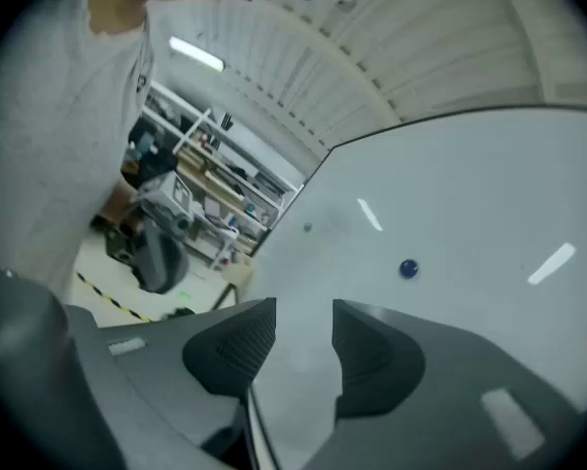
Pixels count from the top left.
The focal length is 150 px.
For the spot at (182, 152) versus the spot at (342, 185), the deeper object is the spot at (182, 152).
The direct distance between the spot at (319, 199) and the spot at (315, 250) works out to 22.4 cm.
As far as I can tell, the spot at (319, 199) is 54.0 cm from the camera.
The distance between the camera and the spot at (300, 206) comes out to 63.7 cm.
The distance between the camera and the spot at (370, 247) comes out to 27.4 cm.
